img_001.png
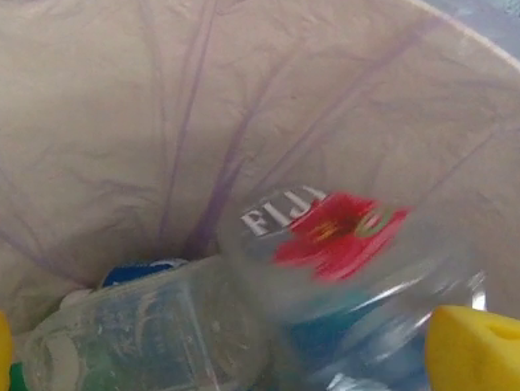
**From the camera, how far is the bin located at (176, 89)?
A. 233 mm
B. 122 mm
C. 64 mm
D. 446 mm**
A. 233 mm

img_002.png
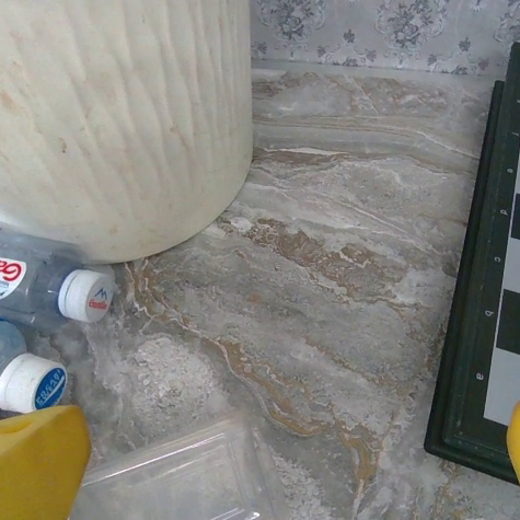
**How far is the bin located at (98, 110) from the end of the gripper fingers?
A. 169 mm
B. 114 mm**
A. 169 mm

